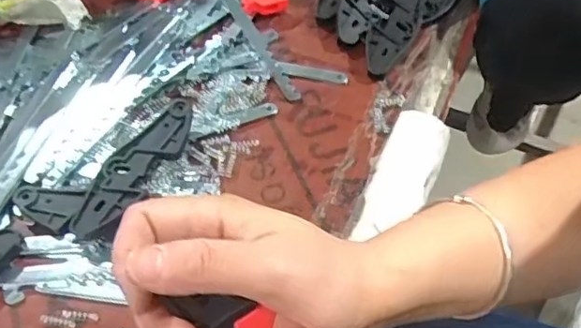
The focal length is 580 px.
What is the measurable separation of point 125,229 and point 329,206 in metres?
0.206

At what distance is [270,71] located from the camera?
1.646ft

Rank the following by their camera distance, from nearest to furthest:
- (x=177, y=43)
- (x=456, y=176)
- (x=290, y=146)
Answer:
1. (x=290, y=146)
2. (x=177, y=43)
3. (x=456, y=176)

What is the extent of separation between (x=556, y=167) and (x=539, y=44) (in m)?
0.201

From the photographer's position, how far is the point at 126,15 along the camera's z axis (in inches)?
21.27

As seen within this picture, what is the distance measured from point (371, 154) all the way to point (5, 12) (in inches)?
13.00

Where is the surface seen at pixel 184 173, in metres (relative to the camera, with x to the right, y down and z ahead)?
(-0.080, 0.007, 0.438)

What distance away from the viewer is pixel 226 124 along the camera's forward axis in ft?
1.530

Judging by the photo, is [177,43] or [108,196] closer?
[108,196]

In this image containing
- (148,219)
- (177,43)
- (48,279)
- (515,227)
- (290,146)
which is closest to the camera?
(148,219)

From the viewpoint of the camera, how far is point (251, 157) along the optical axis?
45.7 cm

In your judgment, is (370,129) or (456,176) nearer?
(370,129)

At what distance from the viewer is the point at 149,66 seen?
1.621ft

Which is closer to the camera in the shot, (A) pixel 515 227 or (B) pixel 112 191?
(A) pixel 515 227

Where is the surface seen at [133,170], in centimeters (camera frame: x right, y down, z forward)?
(-11.4, 0.4, 42.4)

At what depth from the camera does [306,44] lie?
52.8cm

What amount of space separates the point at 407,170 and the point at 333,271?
0.211 m

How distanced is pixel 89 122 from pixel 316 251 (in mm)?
278

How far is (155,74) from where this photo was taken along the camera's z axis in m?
0.488

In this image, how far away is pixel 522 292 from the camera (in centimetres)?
31.3

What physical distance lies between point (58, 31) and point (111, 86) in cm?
9.7

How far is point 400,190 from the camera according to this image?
42.5 centimetres

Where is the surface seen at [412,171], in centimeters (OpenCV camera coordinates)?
(9.4, 0.6, 44.1)
